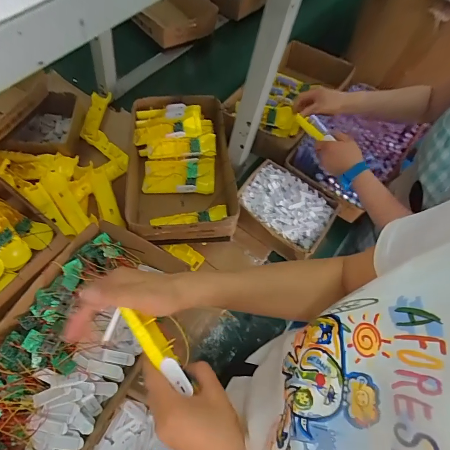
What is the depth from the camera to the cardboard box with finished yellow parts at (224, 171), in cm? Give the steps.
Edges: (181, 95), (181, 242)
Actual span across the line of sight ~ 34.0 cm
Span in the image = 242 - 95 = 147 px
Focal length ~ 330 px
Distance = focal length * actual span / span in the image = 330 * 34.0 / 147 = 76.3 cm
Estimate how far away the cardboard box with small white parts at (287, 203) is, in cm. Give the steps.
Edges: (242, 184), (322, 240)
Actual span across the line of sight ~ 22.9 cm
Span in the image = sqrt((322 - 242)**2 + (240 - 184)**2) = 98 px
Distance = focal length * actual span / span in the image = 330 * 22.9 / 98 = 77.1 cm
